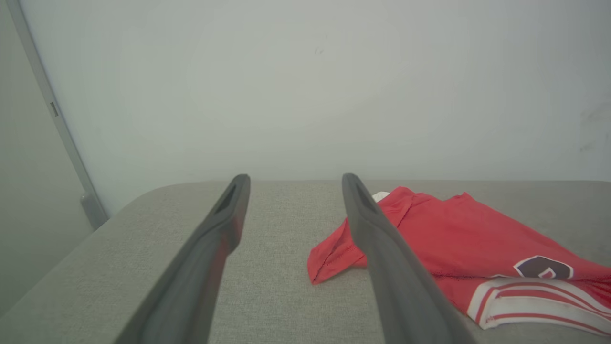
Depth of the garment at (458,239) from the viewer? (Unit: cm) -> 28.1 centimeters
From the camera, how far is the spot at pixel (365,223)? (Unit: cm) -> 7.8 centimeters
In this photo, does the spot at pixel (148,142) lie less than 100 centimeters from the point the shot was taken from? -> yes
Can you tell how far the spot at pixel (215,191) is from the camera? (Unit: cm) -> 47.5 centimeters
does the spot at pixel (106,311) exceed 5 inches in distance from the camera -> yes
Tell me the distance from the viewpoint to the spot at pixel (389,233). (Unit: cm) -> 7.3 centimeters
